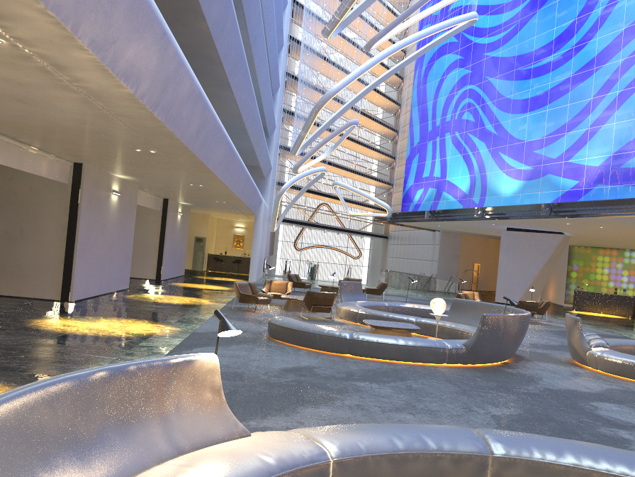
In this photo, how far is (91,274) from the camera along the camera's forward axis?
16.9 meters

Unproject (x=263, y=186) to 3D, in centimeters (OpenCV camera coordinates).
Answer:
(-331, -323, 3917)

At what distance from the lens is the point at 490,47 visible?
3394cm

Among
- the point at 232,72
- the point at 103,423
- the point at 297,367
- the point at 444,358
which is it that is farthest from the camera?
the point at 232,72

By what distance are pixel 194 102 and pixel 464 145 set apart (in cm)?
2739

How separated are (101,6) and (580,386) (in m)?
8.95

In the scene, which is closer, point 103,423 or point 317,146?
point 103,423

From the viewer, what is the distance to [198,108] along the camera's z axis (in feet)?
34.9

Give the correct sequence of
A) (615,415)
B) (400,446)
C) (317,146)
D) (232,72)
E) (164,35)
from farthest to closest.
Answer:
(317,146)
(232,72)
(615,415)
(164,35)
(400,446)

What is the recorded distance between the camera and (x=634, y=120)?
24.1 meters

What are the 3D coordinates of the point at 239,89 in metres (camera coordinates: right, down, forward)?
(-2.24, -4.25, 18.13)

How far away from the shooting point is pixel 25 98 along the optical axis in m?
8.42

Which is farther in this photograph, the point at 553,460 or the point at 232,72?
the point at 232,72

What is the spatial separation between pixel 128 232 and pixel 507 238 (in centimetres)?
2130

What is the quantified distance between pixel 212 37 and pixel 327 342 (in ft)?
22.0

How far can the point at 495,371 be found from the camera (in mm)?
10949

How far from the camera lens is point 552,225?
30110mm

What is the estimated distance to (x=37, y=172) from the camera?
13782 millimetres

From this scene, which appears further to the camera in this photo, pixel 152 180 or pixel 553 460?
pixel 152 180

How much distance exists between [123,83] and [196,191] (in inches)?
565

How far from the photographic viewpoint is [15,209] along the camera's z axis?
15.6 m

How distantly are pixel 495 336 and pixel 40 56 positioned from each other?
28.1ft

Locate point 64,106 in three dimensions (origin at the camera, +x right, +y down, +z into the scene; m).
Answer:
(-3.44, -1.80, 8.69)
